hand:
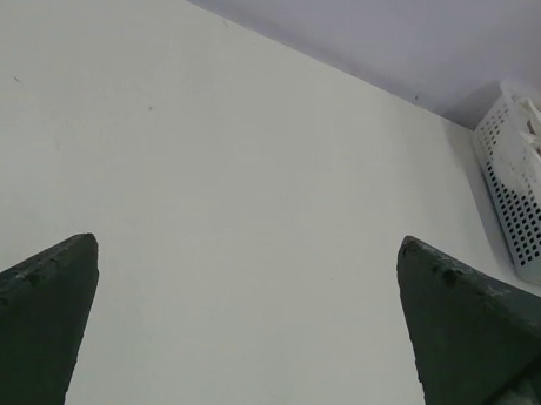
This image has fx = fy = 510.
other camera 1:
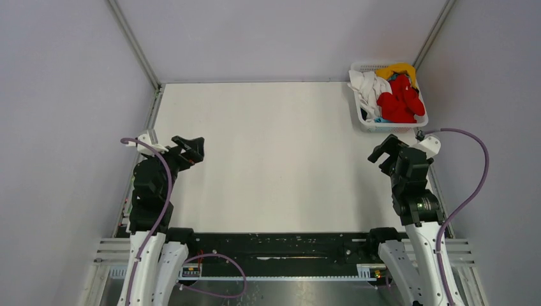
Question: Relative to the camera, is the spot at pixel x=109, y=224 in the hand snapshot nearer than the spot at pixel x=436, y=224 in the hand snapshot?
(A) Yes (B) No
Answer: (A)

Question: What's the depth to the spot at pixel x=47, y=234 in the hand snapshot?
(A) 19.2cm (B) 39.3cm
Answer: (B)

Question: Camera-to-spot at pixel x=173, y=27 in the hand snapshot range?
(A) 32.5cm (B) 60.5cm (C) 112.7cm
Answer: (B)

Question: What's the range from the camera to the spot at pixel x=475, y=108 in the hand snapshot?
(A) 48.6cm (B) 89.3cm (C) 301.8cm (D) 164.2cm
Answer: (B)

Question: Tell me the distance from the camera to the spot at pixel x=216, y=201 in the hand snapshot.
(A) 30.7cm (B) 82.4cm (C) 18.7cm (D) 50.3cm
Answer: (D)

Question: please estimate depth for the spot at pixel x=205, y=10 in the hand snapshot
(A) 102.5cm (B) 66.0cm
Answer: (B)

